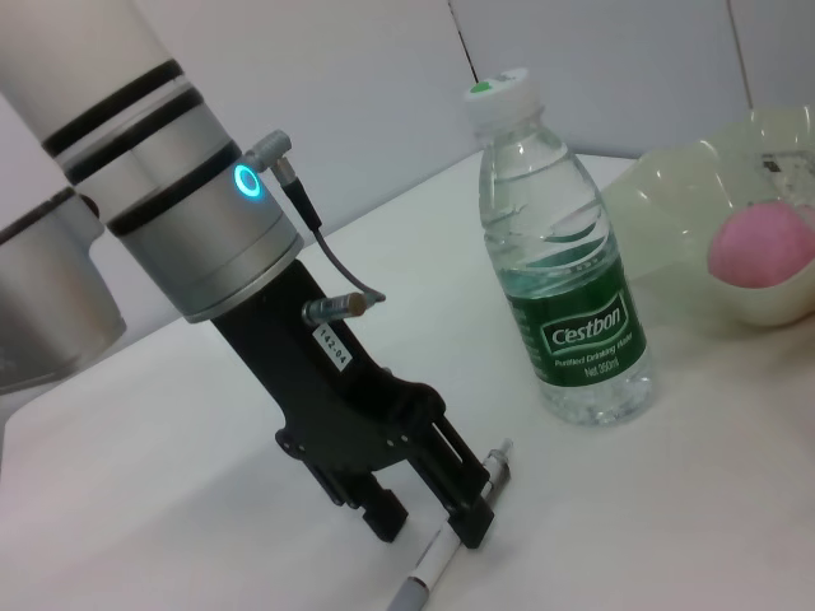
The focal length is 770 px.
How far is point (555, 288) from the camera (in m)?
0.353
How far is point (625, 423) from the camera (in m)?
0.387
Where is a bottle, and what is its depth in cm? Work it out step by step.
Pixel: (559, 255)
Edge pixels: (500, 76), (606, 424)
Span in pixels = √((606 - 500)² + (424 - 76)²) = 364 px
True span ≈ 17.7 cm
Depth = focal length · true span / span in pixels = 770 · 17.7 / 364 = 37.4 cm
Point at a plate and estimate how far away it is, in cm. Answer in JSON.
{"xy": [715, 204], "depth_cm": 51.7}
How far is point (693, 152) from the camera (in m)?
0.530
